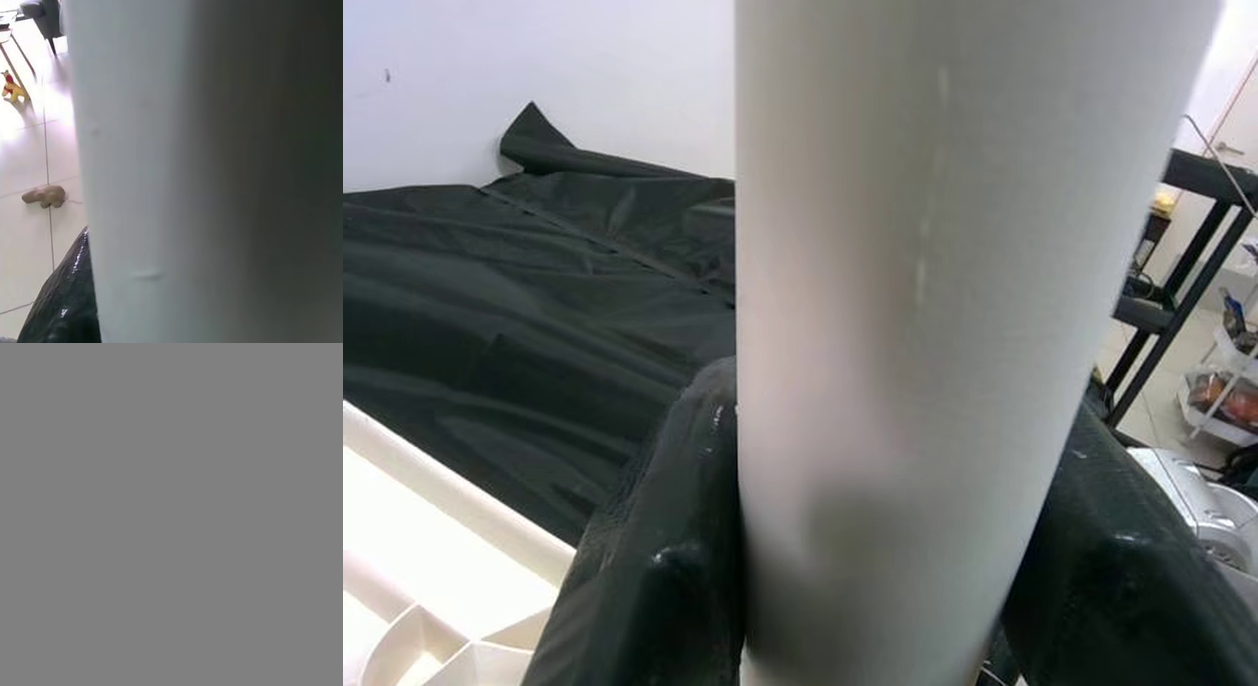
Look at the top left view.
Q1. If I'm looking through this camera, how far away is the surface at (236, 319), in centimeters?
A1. ~6.2cm

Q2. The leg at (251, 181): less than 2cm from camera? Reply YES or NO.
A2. NO

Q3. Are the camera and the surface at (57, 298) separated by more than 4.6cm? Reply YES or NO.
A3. YES

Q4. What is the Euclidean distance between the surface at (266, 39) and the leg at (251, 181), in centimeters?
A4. ~2.0cm

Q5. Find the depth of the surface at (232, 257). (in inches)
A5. ~2.3in

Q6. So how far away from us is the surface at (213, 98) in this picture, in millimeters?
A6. ~50mm

